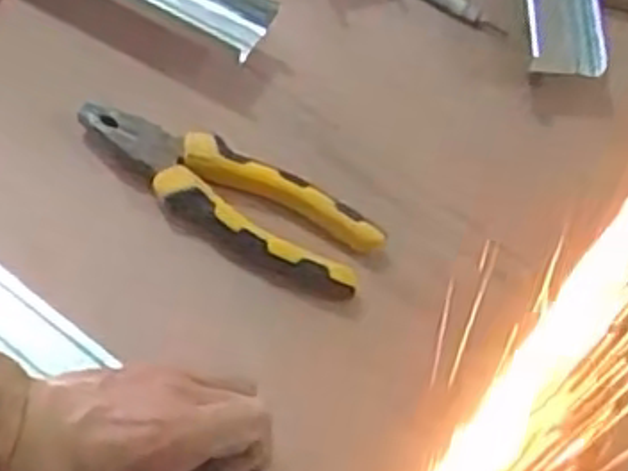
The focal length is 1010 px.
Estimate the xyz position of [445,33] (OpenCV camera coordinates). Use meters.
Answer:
(0.089, -0.139, 0.695)

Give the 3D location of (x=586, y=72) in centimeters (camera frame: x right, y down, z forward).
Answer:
(17.6, -10.6, 66.7)

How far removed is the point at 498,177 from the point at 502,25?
0.119 metres

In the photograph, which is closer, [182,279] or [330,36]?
[182,279]

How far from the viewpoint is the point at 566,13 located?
2.236 ft

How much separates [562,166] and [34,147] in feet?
1.079

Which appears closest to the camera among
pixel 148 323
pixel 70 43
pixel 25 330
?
pixel 25 330

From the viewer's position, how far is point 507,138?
2.169ft

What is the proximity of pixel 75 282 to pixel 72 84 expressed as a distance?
0.425 ft

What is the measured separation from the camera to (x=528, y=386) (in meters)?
0.704

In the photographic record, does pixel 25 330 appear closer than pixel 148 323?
Yes

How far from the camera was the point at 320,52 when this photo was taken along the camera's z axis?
67.4cm

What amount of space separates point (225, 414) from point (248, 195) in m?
0.172

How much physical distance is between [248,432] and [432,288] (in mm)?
173

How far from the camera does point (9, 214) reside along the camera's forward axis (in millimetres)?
601

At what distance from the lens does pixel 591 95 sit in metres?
0.677

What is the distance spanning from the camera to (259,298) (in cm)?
59.2

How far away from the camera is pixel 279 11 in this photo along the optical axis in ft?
2.187

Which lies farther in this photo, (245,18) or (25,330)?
(245,18)

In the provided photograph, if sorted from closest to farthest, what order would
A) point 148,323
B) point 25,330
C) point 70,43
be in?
1. point 25,330
2. point 148,323
3. point 70,43

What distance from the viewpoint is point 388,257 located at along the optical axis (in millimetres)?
603

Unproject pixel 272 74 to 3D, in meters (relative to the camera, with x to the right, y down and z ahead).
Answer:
(-0.028, -0.106, 0.661)

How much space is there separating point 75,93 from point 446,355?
0.920 feet
